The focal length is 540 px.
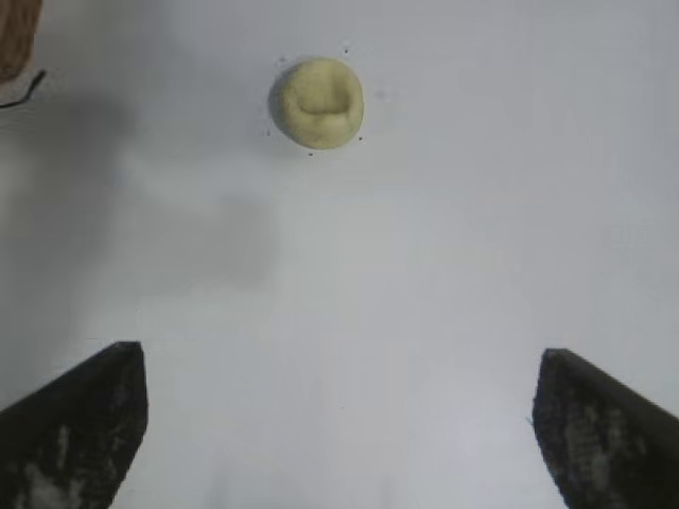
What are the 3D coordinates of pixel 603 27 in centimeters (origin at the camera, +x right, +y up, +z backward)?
(20.0, 16.6, -42.2)

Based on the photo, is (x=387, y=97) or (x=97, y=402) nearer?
(x=97, y=402)

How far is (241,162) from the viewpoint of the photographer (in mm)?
385

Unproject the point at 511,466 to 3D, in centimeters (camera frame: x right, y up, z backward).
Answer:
(10.6, -14.0, -34.4)

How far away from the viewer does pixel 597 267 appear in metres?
0.376

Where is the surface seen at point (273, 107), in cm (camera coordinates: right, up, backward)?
(-5.0, 9.8, -39.3)

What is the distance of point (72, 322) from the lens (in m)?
0.358

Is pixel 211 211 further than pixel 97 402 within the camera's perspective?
Yes

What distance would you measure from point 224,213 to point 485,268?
0.184 metres

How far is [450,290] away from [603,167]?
0.145 meters

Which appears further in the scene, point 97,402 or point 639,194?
point 639,194

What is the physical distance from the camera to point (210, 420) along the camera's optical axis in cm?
34.7

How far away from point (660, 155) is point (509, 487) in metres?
0.256

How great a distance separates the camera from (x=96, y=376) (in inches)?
3.88

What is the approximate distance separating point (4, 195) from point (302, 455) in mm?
265

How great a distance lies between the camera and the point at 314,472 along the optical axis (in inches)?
13.45

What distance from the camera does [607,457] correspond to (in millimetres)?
95

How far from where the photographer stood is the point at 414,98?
15.77 inches

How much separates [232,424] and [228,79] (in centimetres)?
24.1

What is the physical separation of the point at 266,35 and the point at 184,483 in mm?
312

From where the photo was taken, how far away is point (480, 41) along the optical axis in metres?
0.414
